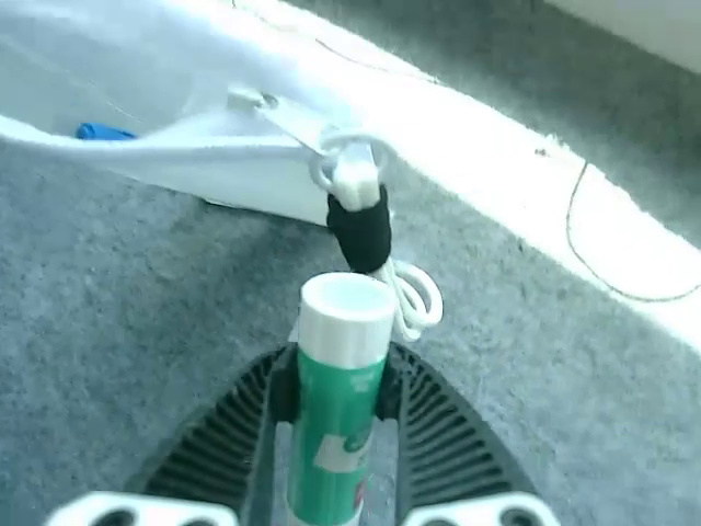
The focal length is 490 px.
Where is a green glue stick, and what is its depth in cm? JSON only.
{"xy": [346, 311], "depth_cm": 10.6}
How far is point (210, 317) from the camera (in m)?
0.300
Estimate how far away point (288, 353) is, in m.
0.119
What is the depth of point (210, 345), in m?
0.293
